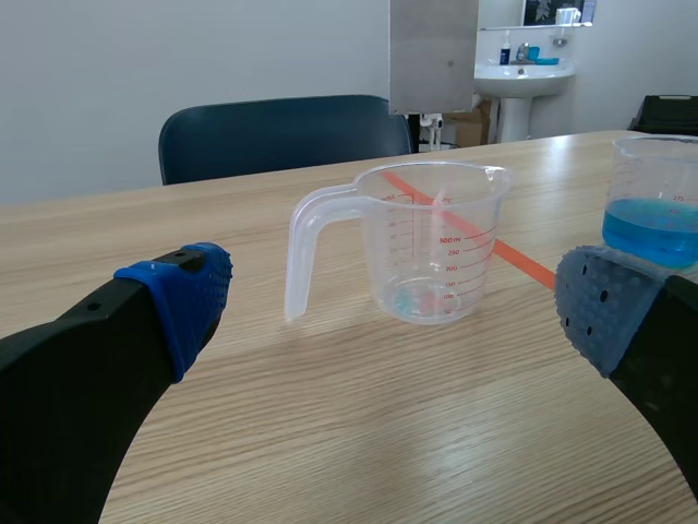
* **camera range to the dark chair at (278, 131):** 74.6 centimeters.
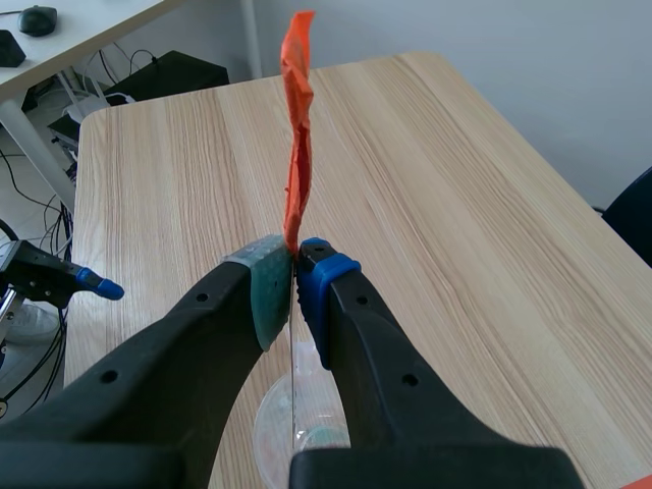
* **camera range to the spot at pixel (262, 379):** 36.3 centimeters.
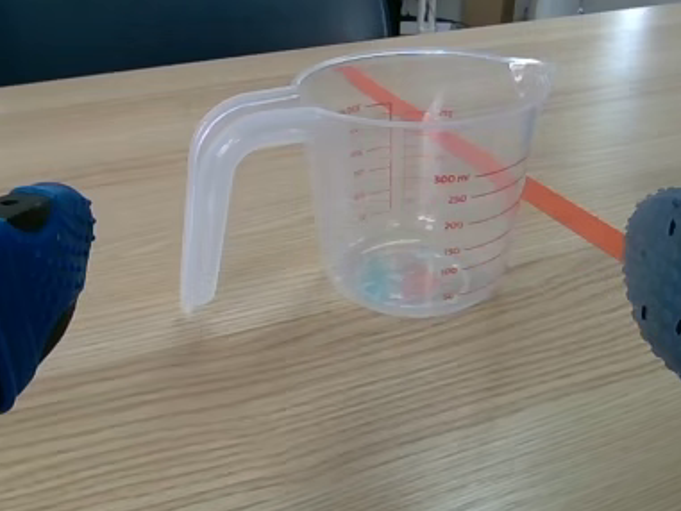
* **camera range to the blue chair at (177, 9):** 72.9 centimeters.
